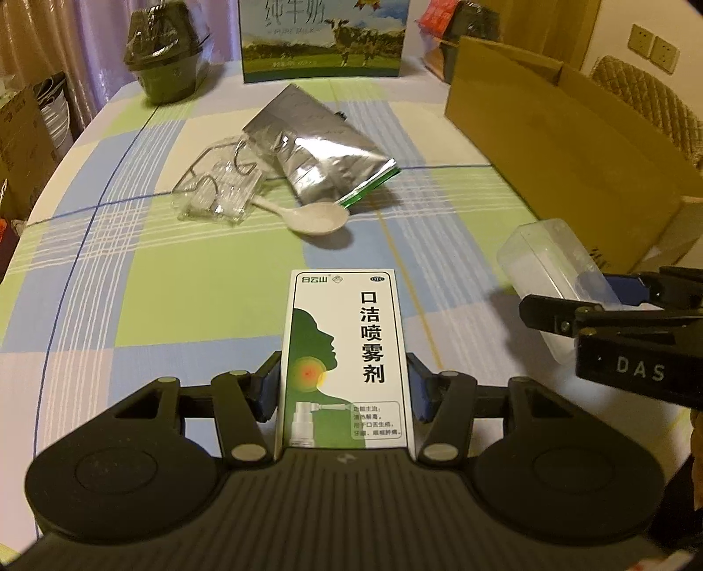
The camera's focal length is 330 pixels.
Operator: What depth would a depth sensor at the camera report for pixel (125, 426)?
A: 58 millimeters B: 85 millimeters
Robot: A
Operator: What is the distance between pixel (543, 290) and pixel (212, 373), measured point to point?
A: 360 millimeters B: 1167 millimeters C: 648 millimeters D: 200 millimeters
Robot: D
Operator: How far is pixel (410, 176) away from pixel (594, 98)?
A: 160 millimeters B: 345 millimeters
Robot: B
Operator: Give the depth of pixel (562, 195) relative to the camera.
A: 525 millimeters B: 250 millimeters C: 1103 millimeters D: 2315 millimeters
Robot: B
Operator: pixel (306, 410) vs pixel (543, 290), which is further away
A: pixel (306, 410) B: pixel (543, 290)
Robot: B
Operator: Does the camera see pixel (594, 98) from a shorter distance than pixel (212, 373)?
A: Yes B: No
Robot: B
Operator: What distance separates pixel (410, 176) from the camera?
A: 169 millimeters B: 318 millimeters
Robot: B
